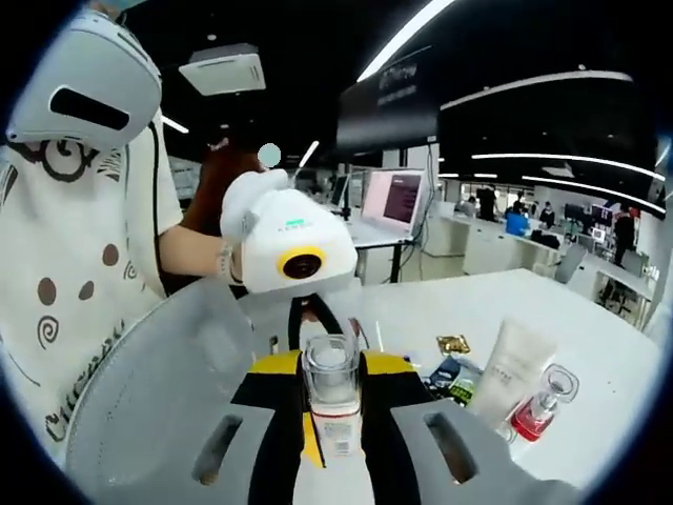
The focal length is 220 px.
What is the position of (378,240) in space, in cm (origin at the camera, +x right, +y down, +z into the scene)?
(14.1, -4.2, 68.3)

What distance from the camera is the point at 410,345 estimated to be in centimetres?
38.4

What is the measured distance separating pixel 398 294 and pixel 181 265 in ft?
1.759

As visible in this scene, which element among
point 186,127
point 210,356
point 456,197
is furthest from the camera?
point 456,197

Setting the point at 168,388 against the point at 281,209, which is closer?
the point at 281,209

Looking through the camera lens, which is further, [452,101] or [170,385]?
[452,101]

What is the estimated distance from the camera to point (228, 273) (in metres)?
0.226

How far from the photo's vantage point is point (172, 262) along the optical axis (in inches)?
9.68

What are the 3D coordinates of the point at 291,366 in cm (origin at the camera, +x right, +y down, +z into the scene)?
(-1.9, 5.1, 9.1)

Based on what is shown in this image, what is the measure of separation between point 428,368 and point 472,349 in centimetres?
11.8

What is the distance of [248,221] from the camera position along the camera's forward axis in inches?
5.09

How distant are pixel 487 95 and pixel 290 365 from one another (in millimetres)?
3723

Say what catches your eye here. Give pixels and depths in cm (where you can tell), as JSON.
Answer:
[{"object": "grey mesh basin", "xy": [158, 390]}, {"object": "white tube", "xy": [511, 374]}, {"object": "green-and-black packet", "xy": [452, 379], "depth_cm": 28.0}, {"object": "perfume bottle", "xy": [542, 405]}, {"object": "white shirt", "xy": [63, 274]}, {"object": "laptop", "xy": [392, 200], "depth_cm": 79.6}]

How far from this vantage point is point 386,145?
0.672 m

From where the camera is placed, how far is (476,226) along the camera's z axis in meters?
2.498

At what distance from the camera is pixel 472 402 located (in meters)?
0.143

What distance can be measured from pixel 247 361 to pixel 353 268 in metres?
0.250

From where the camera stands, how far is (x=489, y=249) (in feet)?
7.386
